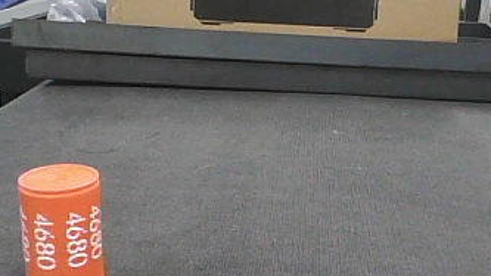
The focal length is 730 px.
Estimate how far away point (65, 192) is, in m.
0.398
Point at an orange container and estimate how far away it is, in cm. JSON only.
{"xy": [61, 195], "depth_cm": 39.7}
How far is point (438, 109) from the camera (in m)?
0.874
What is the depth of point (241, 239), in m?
0.518
